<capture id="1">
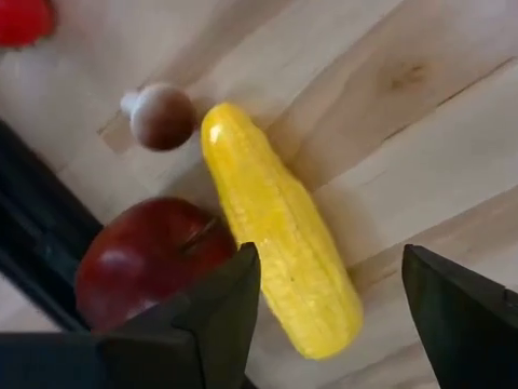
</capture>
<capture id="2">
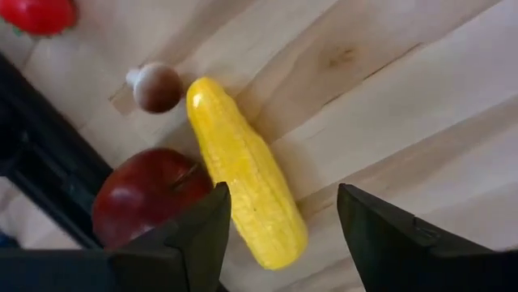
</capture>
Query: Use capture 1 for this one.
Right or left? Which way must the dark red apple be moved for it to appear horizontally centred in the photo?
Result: right
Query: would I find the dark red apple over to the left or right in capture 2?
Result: left
